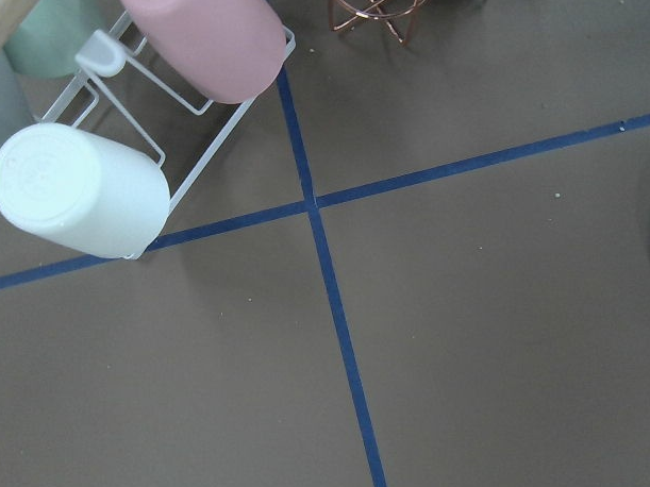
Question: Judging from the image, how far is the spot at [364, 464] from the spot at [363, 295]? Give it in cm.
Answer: 13.4 centimeters.

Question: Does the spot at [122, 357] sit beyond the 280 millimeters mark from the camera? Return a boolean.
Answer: True

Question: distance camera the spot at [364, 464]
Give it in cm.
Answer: 39.1 centimeters.

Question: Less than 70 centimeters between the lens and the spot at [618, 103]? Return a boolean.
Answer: True

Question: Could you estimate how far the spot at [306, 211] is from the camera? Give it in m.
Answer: 0.408 meters.

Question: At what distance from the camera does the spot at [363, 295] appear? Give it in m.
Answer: 0.401 meters.

